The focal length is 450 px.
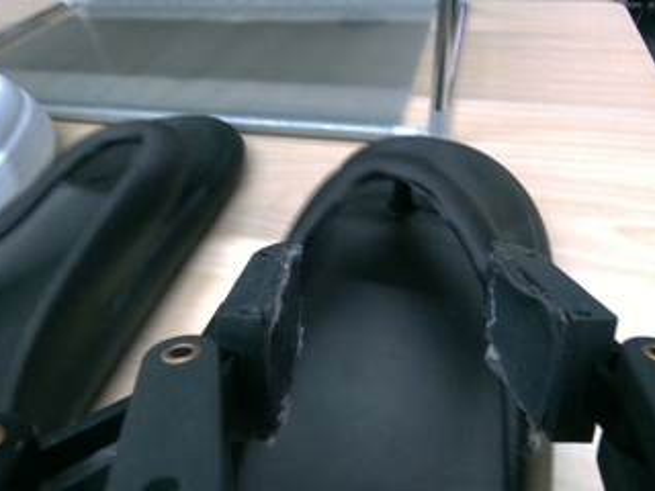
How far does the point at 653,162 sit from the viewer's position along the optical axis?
0.250 m

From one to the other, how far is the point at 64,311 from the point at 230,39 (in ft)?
1.160

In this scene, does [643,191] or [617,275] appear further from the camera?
[643,191]

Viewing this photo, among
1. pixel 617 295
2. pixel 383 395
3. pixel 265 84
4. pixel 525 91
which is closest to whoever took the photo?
pixel 383 395

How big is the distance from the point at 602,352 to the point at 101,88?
1.381ft

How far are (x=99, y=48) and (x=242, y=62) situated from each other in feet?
0.533

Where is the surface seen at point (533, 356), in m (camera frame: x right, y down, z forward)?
(0.037, 0.020, 0.077)

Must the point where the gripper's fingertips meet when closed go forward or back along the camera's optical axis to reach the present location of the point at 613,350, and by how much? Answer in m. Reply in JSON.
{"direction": "back", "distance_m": 0.045}

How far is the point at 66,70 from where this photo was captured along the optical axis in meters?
0.418

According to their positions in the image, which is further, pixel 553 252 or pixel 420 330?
pixel 553 252

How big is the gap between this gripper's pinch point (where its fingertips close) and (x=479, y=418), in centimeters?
7.2

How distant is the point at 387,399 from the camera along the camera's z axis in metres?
0.162

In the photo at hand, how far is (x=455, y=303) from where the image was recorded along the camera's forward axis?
0.182 meters

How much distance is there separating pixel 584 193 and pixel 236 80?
276 mm

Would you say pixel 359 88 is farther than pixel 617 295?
Yes

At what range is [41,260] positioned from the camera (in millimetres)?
221

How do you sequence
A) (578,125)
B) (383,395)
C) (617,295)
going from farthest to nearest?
(578,125)
(617,295)
(383,395)

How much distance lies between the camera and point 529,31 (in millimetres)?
393

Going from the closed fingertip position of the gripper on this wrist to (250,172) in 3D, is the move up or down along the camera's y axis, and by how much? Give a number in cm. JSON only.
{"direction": "up", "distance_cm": 5.2}

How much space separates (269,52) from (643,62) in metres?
0.313

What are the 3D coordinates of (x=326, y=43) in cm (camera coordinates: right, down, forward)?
(0.0, -18.6, 40.9)

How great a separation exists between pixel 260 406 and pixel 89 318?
0.130 meters

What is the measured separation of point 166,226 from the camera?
0.218 meters

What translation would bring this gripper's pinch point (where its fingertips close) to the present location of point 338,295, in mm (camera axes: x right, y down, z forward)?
(-10, 16, 85)

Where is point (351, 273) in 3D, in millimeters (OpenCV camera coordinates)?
(11, 13, 203)

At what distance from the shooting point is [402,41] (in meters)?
0.399

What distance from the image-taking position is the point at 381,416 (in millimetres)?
159
